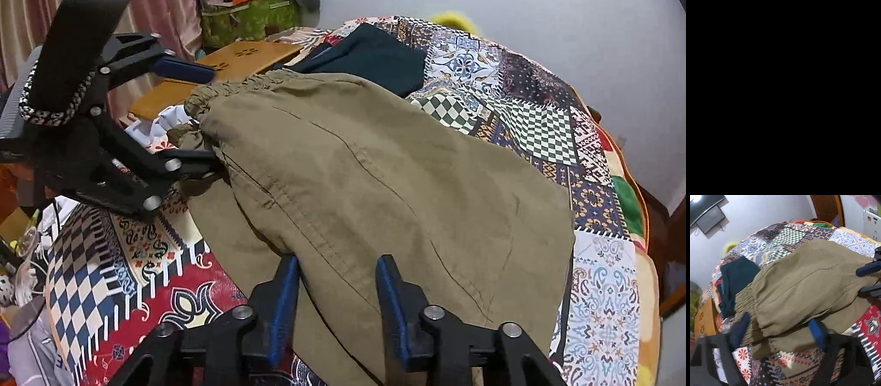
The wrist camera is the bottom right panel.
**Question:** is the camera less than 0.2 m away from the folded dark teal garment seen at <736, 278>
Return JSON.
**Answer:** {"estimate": false}

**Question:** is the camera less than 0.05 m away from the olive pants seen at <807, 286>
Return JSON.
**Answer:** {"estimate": false}

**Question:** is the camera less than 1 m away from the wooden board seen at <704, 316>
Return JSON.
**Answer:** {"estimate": true}

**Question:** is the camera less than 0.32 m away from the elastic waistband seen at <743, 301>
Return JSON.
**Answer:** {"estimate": true}

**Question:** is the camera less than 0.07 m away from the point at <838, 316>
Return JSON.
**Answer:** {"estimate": false}

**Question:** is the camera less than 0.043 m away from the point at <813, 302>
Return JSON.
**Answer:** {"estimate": false}

